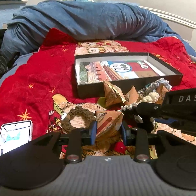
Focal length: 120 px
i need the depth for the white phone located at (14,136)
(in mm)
By my estimate, the white phone located at (14,136) is 170 mm from the camera.
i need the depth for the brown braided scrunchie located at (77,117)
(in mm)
By my estimate, the brown braided scrunchie located at (77,117) is 227 mm from the camera.
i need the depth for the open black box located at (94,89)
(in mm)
By my estimate, the open black box located at (94,89) is 264 mm from the camera.
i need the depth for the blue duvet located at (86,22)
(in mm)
By my estimate, the blue duvet located at (86,22) is 606 mm from the camera.
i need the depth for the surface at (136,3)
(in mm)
By my estimate, the surface at (136,3) is 934 mm from the camera.
